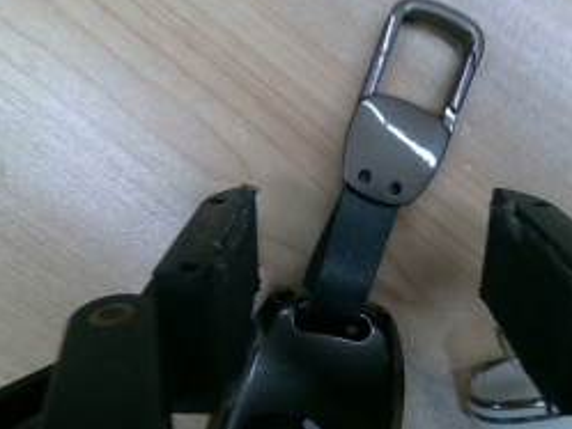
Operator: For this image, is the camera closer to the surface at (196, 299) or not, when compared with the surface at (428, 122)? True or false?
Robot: true
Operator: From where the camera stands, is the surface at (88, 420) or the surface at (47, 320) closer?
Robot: the surface at (88, 420)
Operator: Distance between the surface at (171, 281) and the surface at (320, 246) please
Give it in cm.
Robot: about 4.5 centimetres
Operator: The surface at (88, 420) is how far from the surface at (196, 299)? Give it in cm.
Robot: about 2.1 centimetres
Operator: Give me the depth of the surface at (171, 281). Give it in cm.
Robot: about 6.8 centimetres
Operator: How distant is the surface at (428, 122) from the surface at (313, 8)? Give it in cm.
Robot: about 3.5 centimetres
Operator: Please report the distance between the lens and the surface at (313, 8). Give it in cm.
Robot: about 10.6 centimetres
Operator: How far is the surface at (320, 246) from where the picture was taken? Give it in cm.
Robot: about 10.7 centimetres
